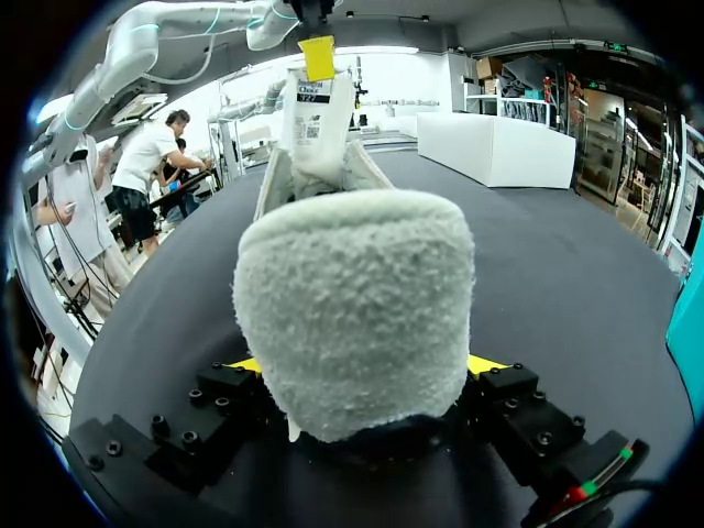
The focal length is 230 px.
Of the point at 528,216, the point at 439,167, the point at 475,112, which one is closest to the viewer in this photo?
the point at 528,216

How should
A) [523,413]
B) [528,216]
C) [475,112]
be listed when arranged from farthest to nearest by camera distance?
[475,112] → [528,216] → [523,413]

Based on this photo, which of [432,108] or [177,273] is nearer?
[177,273]

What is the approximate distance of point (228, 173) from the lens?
64.49 inches

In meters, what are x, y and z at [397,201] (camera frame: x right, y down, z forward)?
(0.006, -0.015, 0.048)

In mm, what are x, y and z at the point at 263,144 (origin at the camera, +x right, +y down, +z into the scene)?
(-1960, -2354, 3518)

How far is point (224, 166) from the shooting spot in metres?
1.586

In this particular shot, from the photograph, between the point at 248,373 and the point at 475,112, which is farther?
the point at 475,112

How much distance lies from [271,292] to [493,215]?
0.316m

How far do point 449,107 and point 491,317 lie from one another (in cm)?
486.1

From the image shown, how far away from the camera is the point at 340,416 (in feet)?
0.177

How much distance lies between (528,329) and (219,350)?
0.756 ft

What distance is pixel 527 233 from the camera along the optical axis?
24.0 cm

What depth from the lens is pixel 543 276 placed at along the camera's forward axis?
6.92 inches

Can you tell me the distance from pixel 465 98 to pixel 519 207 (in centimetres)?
492.7

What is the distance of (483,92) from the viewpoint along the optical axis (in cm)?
316.3

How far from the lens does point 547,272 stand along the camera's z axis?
0.180m

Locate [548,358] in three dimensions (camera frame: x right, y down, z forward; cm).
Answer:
(12.1, 5.9, 11.3)

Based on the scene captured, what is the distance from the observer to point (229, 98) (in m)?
1.160

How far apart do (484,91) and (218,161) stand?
471.0 centimetres

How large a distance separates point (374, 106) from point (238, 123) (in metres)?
2.599

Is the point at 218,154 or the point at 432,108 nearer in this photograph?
the point at 218,154

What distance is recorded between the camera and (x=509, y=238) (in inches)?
9.18
